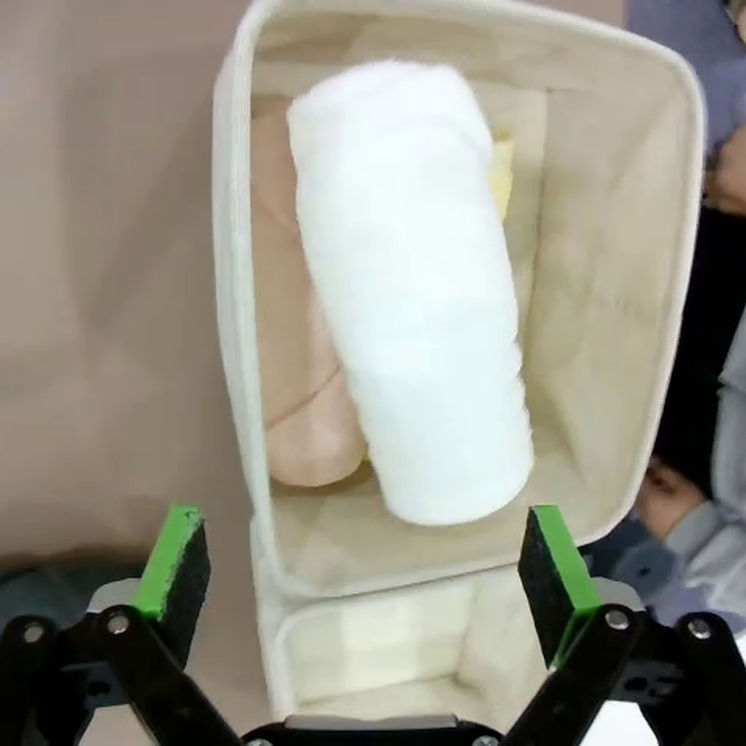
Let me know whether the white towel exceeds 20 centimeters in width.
nope
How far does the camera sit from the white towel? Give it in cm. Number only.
20.8
